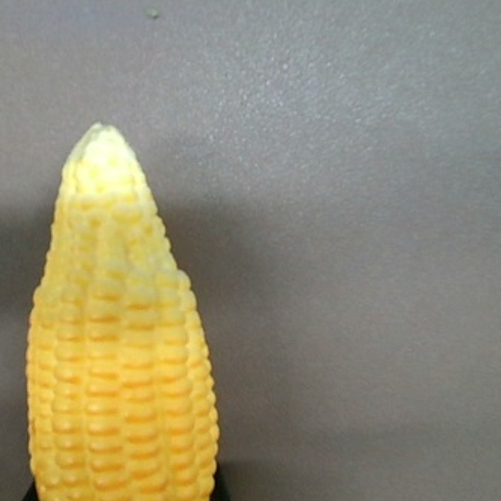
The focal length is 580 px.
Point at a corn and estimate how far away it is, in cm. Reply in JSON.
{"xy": [125, 434], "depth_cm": 12.4}
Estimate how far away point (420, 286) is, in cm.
15.0
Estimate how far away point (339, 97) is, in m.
0.144
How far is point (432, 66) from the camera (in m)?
0.142
